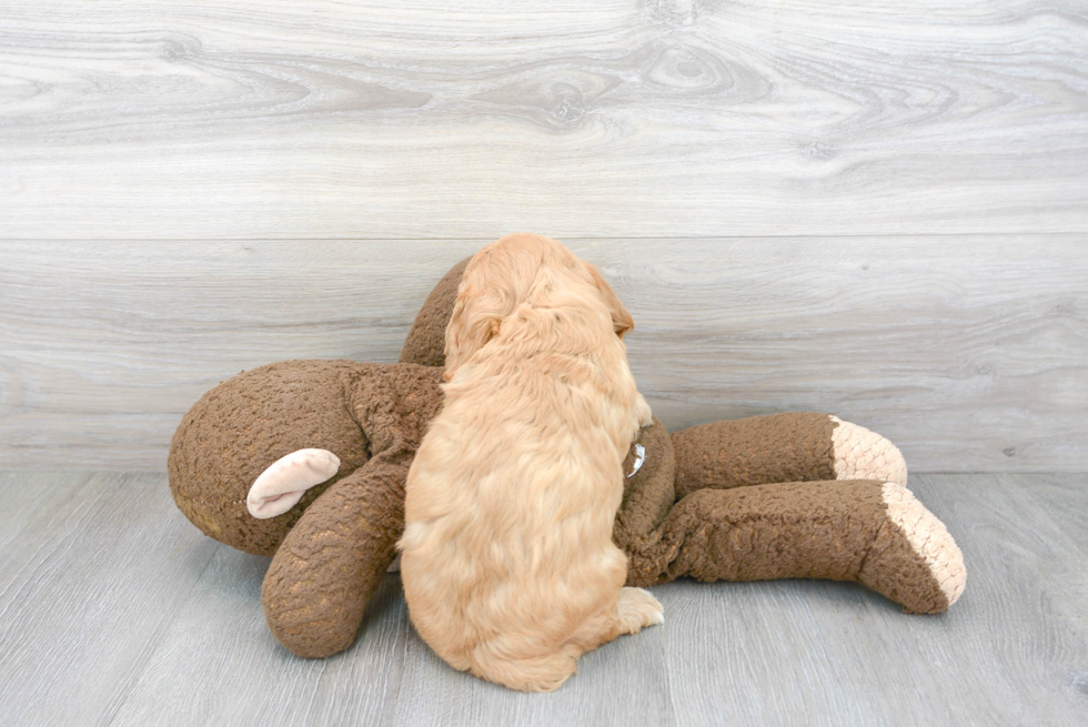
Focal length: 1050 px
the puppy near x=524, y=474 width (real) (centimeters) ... 12
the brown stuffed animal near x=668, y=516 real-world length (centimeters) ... 52
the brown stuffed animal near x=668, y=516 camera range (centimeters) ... 72
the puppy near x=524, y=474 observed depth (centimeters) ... 59
